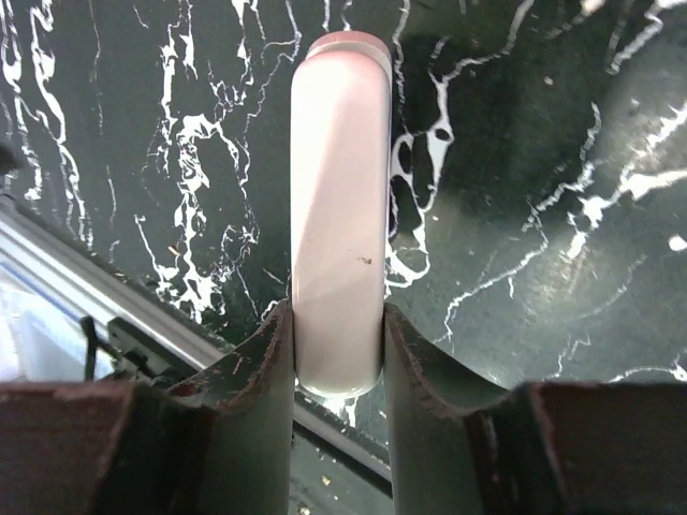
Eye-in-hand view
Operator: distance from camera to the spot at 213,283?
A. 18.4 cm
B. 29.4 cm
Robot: B
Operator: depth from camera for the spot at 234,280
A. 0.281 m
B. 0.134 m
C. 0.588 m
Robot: A
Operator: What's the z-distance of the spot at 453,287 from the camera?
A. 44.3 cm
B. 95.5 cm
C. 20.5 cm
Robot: C
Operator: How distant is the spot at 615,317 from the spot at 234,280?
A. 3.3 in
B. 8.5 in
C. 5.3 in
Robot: B
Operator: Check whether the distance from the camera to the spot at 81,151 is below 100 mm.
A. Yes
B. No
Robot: B
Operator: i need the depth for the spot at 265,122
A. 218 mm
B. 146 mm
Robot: A
